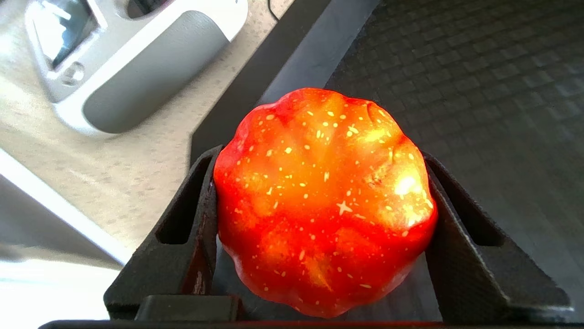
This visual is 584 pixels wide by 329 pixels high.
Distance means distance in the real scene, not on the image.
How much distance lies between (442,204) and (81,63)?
23.6 cm

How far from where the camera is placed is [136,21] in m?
0.200

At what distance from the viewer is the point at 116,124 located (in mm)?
222

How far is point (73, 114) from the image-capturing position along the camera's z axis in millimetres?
205

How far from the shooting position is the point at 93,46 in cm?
20.5

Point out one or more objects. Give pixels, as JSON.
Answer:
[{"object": "pale speckled counter", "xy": [123, 168]}, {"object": "dark textured mat", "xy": [478, 69]}]

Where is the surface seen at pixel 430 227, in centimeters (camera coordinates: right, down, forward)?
(4.0, 1.9, 8.6)

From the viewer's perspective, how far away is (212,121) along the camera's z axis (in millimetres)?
188

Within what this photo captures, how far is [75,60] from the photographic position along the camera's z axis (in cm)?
20.3

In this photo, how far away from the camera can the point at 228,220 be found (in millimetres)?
92

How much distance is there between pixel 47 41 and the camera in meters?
0.225

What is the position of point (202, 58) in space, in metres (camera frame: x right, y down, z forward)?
(-0.069, -0.080, 0.226)

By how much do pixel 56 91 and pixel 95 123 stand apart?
0.098 ft
